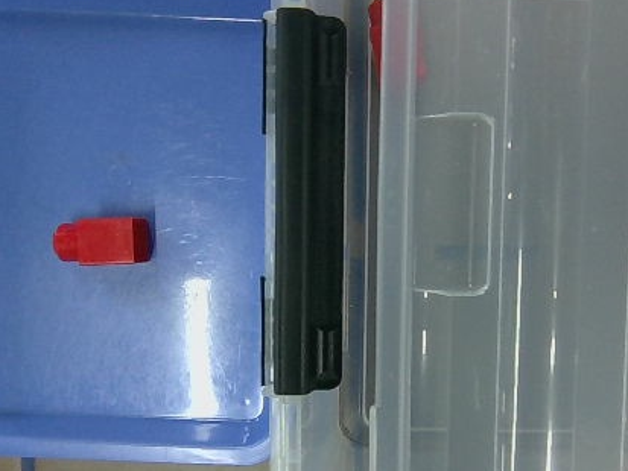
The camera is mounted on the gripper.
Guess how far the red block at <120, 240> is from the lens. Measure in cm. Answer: 46.6 cm
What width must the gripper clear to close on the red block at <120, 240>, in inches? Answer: 1.2 in
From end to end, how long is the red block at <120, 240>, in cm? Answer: 6.2 cm
